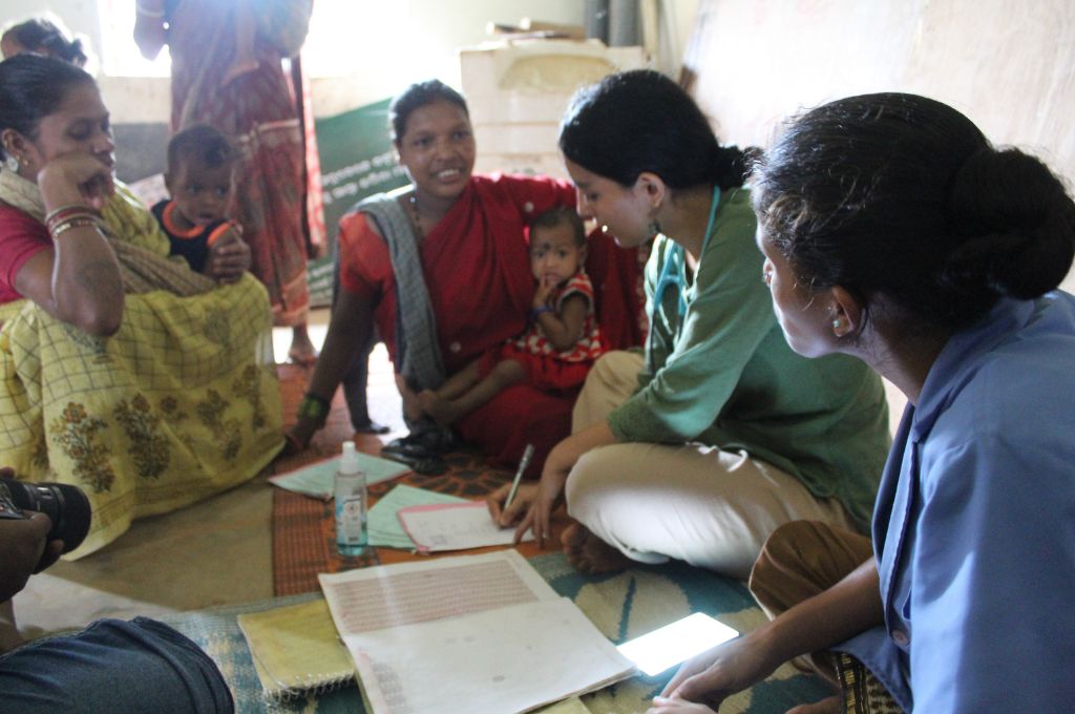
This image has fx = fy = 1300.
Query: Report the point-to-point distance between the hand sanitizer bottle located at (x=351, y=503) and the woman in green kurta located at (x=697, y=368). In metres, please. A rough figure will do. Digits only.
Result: 0.5
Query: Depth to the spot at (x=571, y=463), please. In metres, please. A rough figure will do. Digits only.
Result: 1.8
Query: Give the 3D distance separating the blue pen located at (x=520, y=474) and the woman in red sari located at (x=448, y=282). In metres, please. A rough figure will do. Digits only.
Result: 0.6
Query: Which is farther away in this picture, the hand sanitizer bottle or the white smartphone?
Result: hand sanitizer bottle
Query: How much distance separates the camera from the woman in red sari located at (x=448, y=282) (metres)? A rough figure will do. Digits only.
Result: 2.4
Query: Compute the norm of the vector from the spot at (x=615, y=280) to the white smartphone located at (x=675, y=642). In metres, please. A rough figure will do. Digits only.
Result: 1.0
